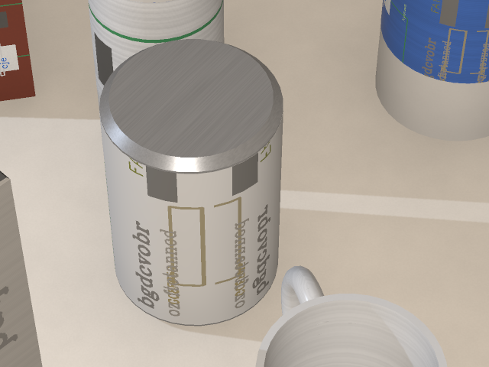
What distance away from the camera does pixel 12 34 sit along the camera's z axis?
2.383 ft

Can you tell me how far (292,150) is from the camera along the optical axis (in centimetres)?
73.8

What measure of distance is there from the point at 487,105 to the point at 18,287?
30.5 cm

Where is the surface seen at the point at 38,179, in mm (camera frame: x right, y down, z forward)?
(-98, -2, 726)

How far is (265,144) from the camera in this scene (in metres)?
0.598

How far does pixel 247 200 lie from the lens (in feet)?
2.010

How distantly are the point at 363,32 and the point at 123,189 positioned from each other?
0.737ft

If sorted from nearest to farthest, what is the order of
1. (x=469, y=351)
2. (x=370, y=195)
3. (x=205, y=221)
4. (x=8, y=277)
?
1. (x=8, y=277)
2. (x=205, y=221)
3. (x=469, y=351)
4. (x=370, y=195)

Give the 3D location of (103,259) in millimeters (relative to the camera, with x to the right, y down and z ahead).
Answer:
(-64, 35, 694)

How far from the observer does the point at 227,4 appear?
0.806 m

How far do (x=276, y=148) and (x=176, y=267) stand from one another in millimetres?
68

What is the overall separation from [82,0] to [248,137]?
244 millimetres

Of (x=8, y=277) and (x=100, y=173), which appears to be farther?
(x=100, y=173)

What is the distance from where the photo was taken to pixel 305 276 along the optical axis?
594mm

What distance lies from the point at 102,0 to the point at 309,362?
0.585 feet

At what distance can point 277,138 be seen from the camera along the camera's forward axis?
609 mm

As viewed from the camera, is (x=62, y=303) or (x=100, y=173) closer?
(x=62, y=303)

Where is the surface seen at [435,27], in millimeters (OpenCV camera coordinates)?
(87, -71, 691)

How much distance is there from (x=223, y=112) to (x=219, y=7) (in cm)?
8.0

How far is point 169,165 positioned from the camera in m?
0.588

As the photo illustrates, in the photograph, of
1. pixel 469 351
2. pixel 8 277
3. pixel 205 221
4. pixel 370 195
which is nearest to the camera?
pixel 8 277

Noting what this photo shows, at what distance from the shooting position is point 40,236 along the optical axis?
70.3 cm
